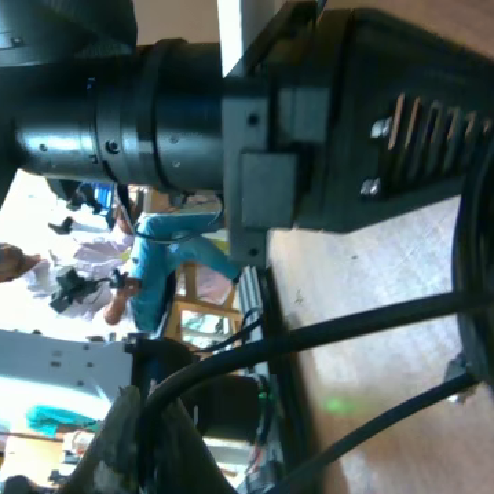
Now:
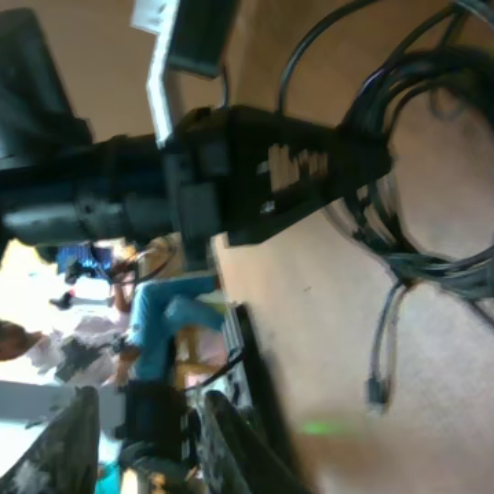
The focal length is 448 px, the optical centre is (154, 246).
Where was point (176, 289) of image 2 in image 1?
[180, 225]
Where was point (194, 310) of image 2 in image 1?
[197, 247]
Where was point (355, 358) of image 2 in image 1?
[413, 348]
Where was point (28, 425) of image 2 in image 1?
[25, 380]
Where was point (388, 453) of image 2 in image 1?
[447, 467]
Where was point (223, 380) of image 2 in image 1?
[238, 343]
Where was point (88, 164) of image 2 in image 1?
[129, 84]
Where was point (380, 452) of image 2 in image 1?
[434, 462]
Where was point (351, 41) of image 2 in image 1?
out of view
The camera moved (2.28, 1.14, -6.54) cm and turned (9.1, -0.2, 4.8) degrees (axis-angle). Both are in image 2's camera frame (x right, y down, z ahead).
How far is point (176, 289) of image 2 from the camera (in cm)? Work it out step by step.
Match in image 1: (180, 225)
Lens distortion: small
Without the rotation = (180, 225) rotated by (-9.1, 0.2, -4.8) degrees = (183, 294)
Shift in x = 183 - 176 = 7 px, too small to triangulate
Estimated depth ≈ 186.0 cm
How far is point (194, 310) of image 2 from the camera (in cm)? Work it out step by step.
Match in image 1: (197, 247)
Lens distortion: small
Without the rotation = (197, 247) rotated by (-9.1, 0.2, -4.8) degrees = (202, 315)
Shift in x = 202 - 194 = 8 px, too small to triangulate
Estimated depth ≈ 179.9 cm
